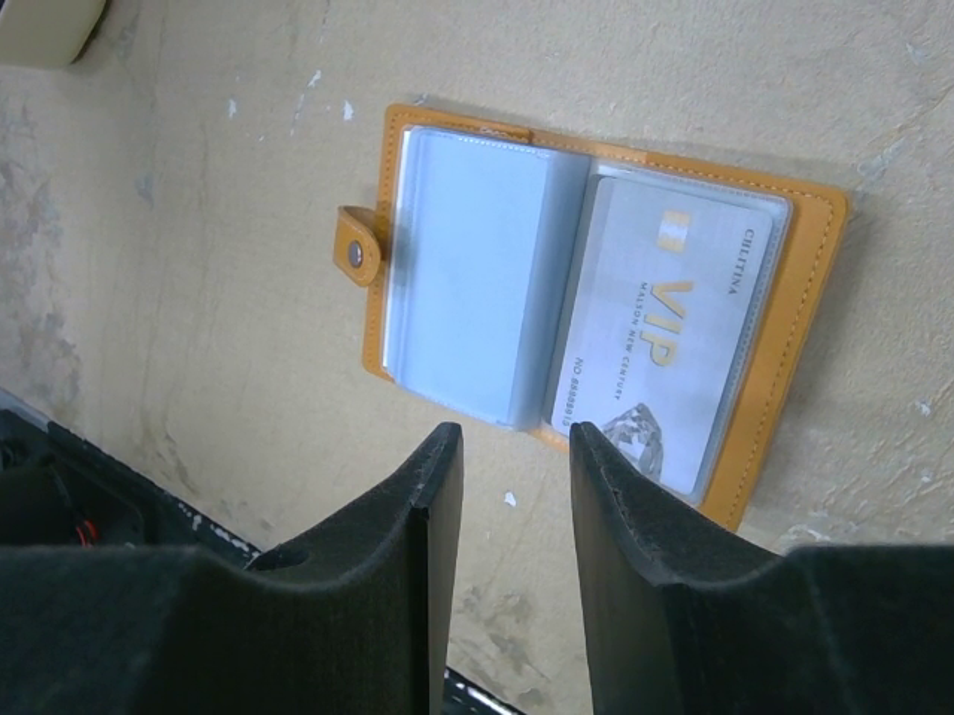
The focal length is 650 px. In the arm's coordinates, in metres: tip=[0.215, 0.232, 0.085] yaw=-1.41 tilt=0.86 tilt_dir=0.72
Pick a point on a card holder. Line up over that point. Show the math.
Card holder: pixel (550, 249)
Going straight down, the gripper lands at: (623, 383)
Offset right in the image: about -0.025 m
Offset up in the image: about 0.041 m
Image right, in the arm's axes = (cos(yaw), sin(yaw)) = (cos(-1.41), sin(-1.41)) = (0.160, -0.987)
Image up, in the arm's axes = (-sin(yaw), cos(yaw)) = (0.987, 0.160)
Move = offset right * image right + offset up * image up = -0.025 * (0.160, -0.987) + 0.041 * (0.987, 0.160) = (0.036, 0.031) m
Target = tip + move = (0.215, 0.232) + (0.036, 0.031) = (0.251, 0.263) m
Length of the move = sqrt(0.036^2 + 0.031^2) = 0.048 m
Lined up before the move (within 0.02 m)? 0.048 >= 0.02, so no
